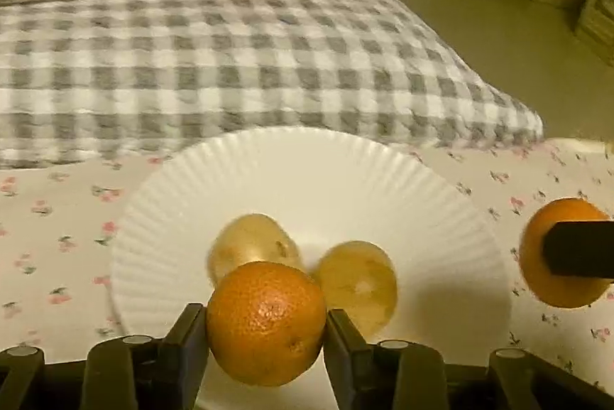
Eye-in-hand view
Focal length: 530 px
* **farther of the white plate and the small orange fruit seen at <266, 315>:** the white plate
* **the small orange fruit seen at <266, 315> width estimate:** 3.1 centimetres
